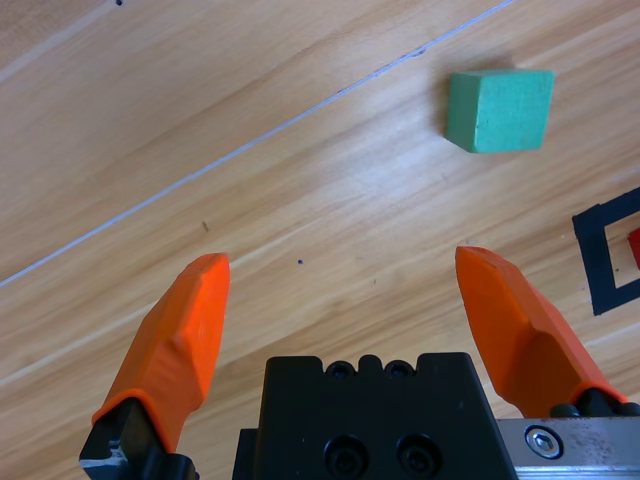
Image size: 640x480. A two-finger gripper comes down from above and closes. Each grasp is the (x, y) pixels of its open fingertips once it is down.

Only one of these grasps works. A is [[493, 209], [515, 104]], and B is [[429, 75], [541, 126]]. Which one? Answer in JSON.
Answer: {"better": "B", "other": "finger_hits_object"}

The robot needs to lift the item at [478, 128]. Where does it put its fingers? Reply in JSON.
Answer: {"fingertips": [[473, 157], [492, 49]]}

